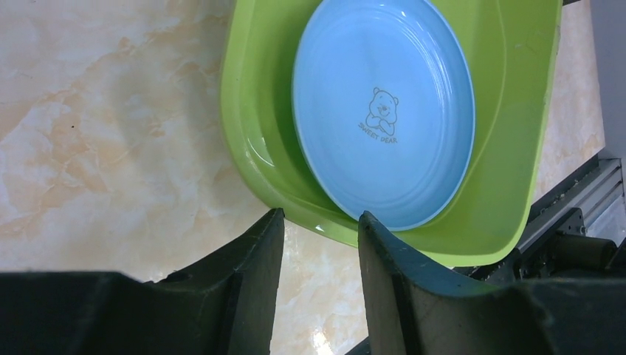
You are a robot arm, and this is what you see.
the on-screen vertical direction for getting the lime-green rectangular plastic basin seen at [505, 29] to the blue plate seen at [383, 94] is down
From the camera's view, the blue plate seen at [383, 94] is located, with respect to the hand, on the right.
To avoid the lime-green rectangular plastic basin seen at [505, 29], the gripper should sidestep left.
